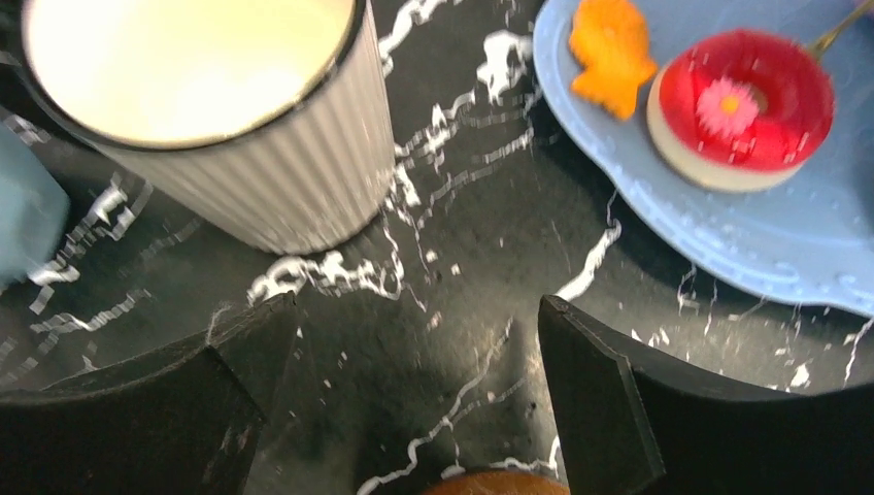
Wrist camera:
- measured fingertip distance to the silvery-beige cup: 0.08 m
